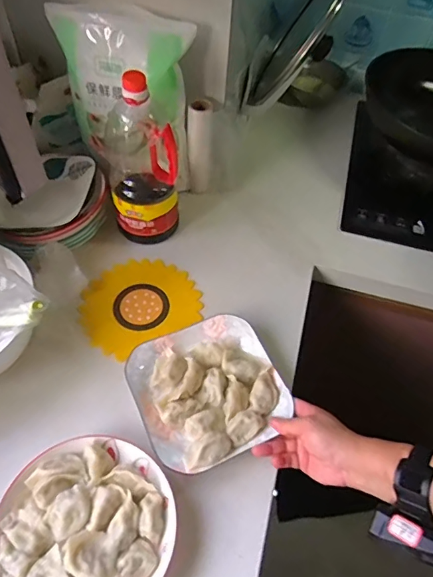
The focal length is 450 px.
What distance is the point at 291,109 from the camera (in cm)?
100.2

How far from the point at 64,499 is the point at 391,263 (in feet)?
2.024

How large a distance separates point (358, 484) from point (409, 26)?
2.998ft

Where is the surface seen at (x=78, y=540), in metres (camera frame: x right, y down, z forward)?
(-0.148, 0.272, 0.484)

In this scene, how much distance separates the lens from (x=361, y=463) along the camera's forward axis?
49.1 cm

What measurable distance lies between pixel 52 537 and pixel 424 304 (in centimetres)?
65.8

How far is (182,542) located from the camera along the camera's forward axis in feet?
1.720

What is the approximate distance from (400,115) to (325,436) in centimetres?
65.9

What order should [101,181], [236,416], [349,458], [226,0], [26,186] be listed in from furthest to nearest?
1. [101,181]
2. [226,0]
3. [236,416]
4. [349,458]
5. [26,186]

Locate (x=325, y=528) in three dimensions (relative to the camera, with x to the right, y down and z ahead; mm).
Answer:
(298, 660, 1237)

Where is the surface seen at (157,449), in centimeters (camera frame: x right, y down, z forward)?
(-7.2, 19.8, 55.2)

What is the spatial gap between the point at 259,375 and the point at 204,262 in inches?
10.55

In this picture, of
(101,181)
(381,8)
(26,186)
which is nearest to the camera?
(26,186)

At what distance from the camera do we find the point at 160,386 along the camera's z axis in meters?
0.615

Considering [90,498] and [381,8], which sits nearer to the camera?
[90,498]

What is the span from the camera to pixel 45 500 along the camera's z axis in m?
0.505

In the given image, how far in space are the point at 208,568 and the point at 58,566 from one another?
16.6 centimetres

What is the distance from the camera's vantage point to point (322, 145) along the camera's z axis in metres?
0.961

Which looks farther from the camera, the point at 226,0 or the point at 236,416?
the point at 226,0

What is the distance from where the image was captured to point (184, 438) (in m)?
0.580

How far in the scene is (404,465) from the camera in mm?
464

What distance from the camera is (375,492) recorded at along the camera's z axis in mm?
483

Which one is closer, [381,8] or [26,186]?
[26,186]
